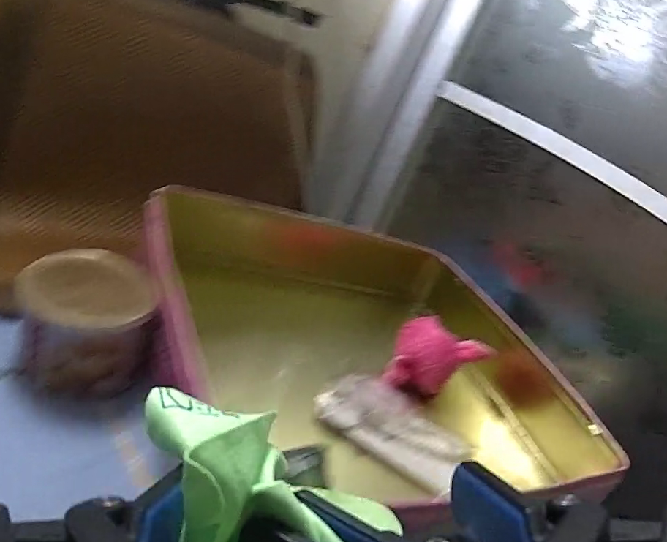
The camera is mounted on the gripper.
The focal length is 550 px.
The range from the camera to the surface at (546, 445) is 40.8 centimeters.
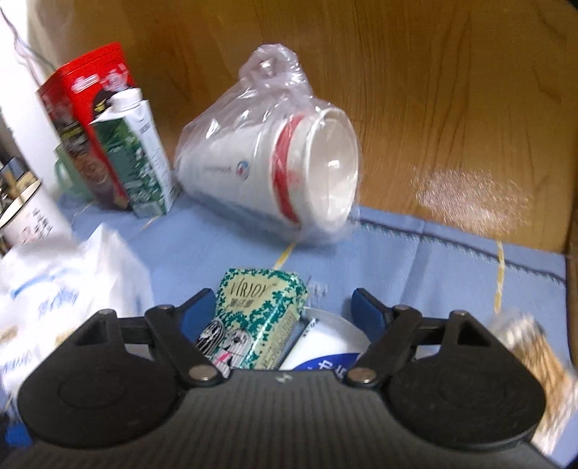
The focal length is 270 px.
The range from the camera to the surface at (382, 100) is 20.9 centimeters.
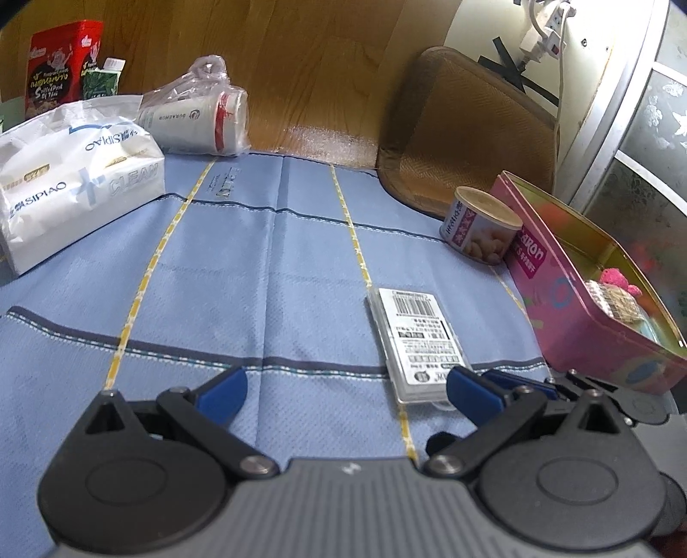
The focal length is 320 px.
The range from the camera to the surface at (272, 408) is 14.7 centimeters.
